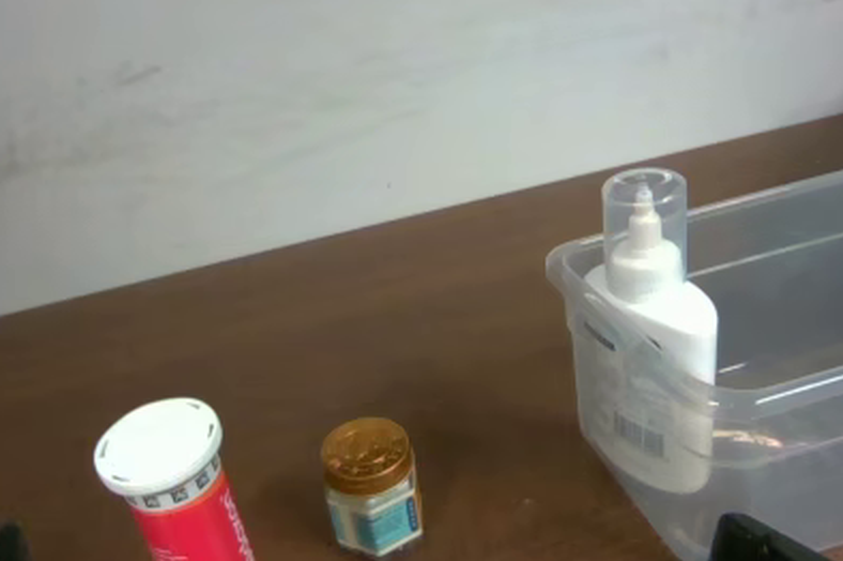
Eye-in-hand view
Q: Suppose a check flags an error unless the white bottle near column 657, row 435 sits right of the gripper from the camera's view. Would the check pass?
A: yes
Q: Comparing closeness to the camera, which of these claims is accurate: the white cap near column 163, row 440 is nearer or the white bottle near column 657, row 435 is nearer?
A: the white cap is nearer
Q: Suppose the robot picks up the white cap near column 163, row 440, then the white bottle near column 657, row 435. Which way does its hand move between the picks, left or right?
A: right
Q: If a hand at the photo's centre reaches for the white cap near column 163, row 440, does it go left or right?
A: left
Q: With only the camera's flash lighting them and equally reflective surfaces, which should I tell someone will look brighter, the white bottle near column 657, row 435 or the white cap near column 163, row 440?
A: the white cap
